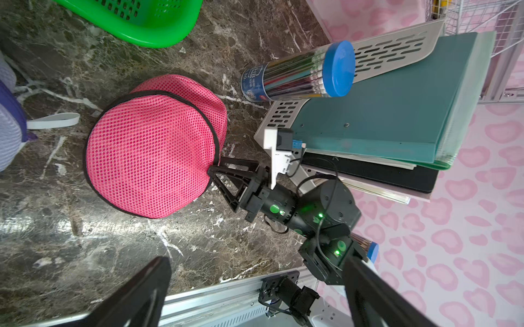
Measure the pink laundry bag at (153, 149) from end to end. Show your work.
Physical span ≈ 21.0 cm
Opposite edges: (122, 210), (190, 79)
Span in pixels = √((190 - 122)² + (210 - 79)²) = 148 px
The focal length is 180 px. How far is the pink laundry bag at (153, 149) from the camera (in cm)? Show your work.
Distance = focal length · physical span / span in pixels = 180 · 21.0 / 148 = 25.5 cm
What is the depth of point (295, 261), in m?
0.669
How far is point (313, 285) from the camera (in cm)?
80.6
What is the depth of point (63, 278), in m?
0.256
